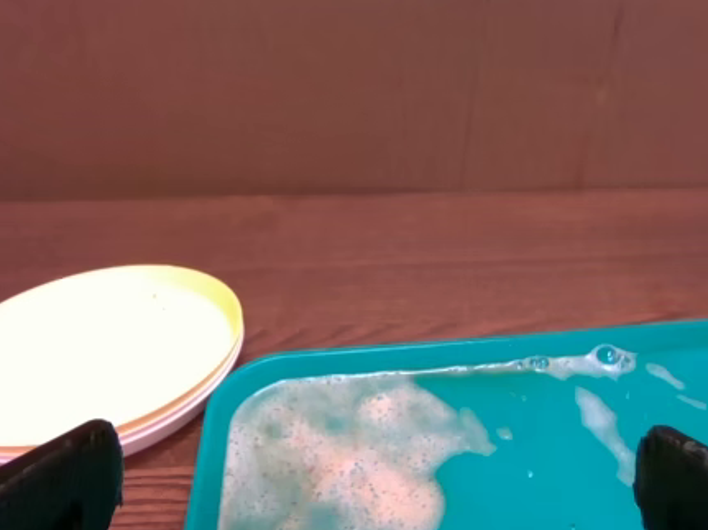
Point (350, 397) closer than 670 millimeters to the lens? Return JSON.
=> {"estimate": true}
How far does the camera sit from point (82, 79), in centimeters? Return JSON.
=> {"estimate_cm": 56.7}
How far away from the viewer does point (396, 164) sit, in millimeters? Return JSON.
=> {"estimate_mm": 616}
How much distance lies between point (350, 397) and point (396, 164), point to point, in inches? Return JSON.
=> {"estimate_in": 13.7}
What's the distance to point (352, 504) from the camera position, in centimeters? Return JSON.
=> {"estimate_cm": 27.1}
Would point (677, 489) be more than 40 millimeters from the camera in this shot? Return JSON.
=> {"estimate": true}
